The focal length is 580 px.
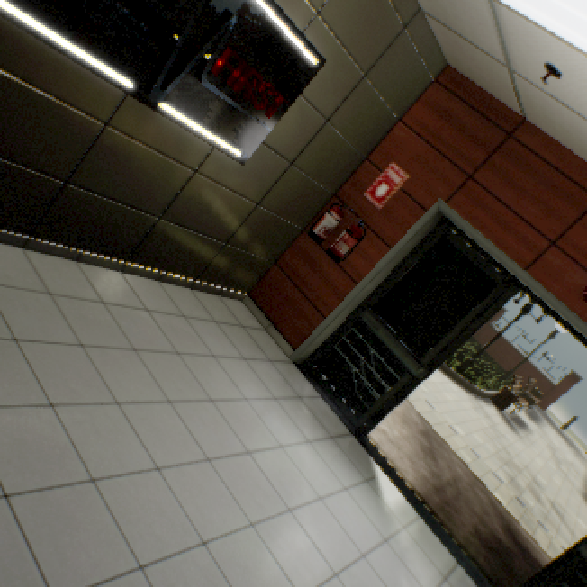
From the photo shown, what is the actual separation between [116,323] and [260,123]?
1941mm

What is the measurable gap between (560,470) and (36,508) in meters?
17.9

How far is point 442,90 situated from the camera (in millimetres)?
6000

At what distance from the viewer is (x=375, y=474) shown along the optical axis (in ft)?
18.1

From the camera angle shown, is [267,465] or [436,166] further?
[436,166]

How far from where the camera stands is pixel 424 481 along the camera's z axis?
6.27 m

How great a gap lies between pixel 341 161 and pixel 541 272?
7.20 ft

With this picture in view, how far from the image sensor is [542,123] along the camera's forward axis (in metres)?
5.27

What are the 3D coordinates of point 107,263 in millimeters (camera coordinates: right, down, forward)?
(-1591, -244, 4798)

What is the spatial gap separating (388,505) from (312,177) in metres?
3.22

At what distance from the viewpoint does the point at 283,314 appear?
6466mm

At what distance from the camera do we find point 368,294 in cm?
627

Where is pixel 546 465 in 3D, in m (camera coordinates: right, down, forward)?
(6.96, 4.81, 16.34)

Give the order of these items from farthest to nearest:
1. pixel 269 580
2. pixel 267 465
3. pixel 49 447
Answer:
pixel 267 465, pixel 269 580, pixel 49 447

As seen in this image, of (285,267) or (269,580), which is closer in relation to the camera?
(269,580)

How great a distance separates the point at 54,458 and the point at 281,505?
5.63 feet

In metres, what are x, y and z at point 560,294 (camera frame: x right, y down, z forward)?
(2.32, 0.02, 5.23)

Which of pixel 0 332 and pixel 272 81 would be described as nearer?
pixel 0 332

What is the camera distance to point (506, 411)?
1903 cm

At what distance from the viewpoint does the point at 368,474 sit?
5.39 metres

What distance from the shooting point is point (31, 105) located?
3.42m

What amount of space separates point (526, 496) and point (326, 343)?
7823mm

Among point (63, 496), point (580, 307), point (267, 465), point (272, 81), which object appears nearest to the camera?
point (63, 496)
